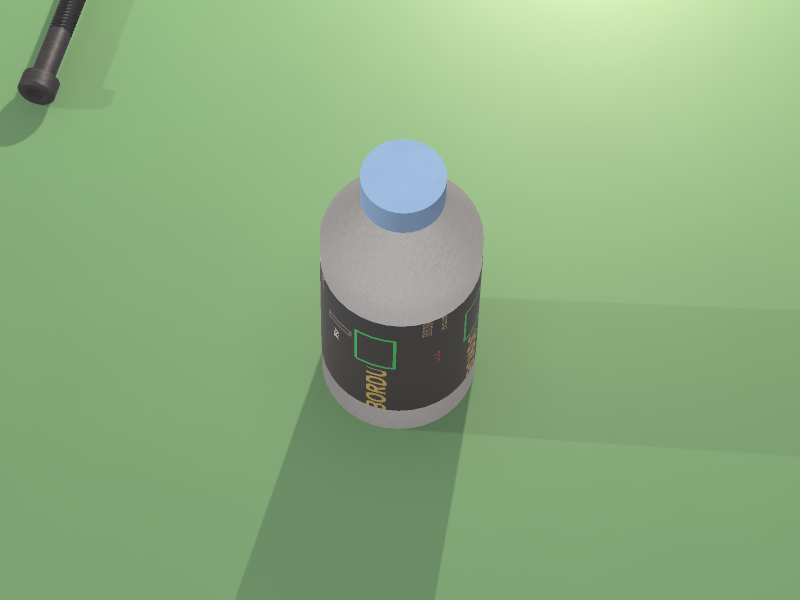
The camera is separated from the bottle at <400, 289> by 107.1 centimeters.
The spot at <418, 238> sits 106.2 centimeters from the camera.
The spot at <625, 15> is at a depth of 125.0 centimeters.
